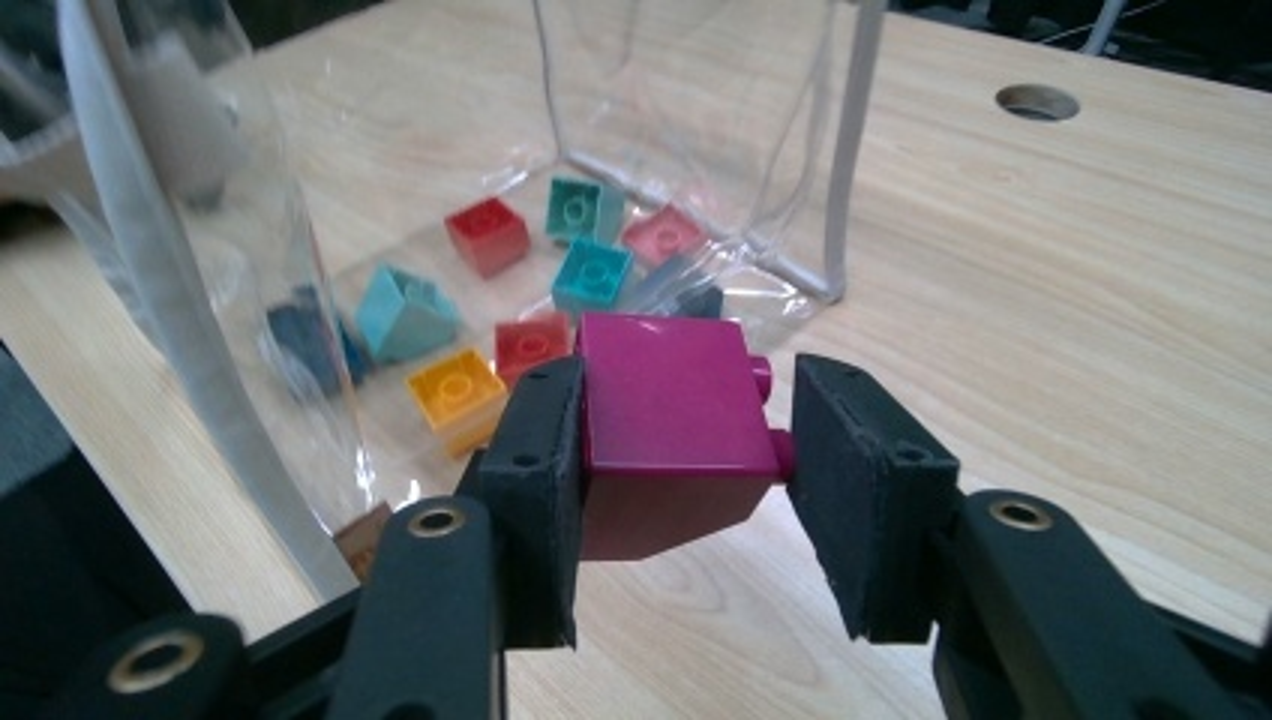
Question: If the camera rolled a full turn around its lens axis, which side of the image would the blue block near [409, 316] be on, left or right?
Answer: Left.

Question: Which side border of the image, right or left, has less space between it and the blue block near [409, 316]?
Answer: Left.

